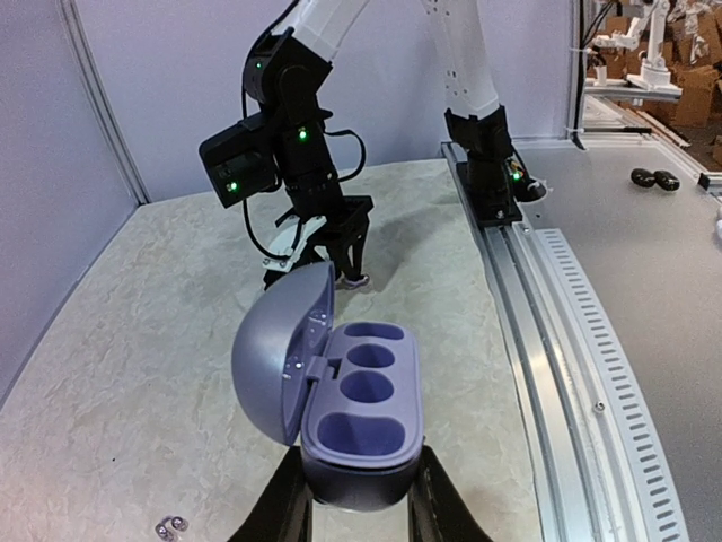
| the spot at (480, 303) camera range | 42 cm. |
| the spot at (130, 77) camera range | 67 cm. |
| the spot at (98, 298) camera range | 55 cm. |
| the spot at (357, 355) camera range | 11 cm. |
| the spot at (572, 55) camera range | 60 cm. |
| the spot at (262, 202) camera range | 69 cm. |
